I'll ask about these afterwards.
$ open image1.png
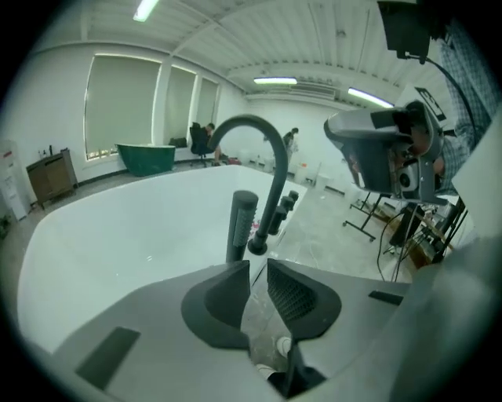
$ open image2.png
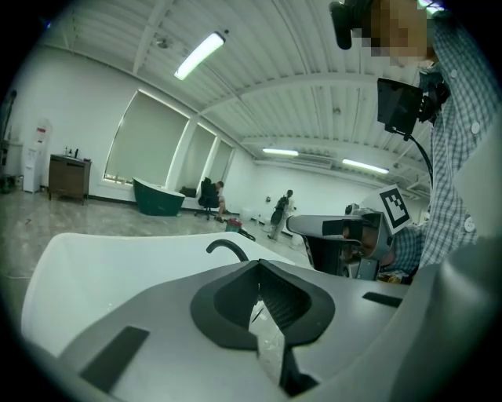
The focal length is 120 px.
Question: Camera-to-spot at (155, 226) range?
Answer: I'd estimate 6 ft.

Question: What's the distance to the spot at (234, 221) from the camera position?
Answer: The camera is 8 ft from the spot at (234, 221).

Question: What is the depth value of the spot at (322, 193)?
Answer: 12 ft from the camera.

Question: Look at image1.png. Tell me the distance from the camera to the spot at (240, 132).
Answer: Its depth is about 14 ft.

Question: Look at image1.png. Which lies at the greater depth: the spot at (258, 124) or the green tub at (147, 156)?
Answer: I'd go with the green tub at (147, 156).

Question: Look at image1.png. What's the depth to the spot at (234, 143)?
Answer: Roughly 14 ft from the viewpoint.

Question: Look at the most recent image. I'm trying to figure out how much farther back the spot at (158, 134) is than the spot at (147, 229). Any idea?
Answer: I'd say 2 ft.

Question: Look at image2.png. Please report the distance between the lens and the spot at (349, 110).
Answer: About 5 ft from the camera.

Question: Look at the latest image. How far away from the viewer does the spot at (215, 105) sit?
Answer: It's 7 ft away.

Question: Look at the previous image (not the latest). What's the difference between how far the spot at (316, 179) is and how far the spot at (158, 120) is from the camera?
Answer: Around 4 ft deeper.

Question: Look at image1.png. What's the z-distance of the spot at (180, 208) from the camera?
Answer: The spot at (180, 208) sits about 2 ft away.

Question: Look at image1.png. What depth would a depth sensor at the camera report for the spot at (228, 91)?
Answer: Around 10 ft.

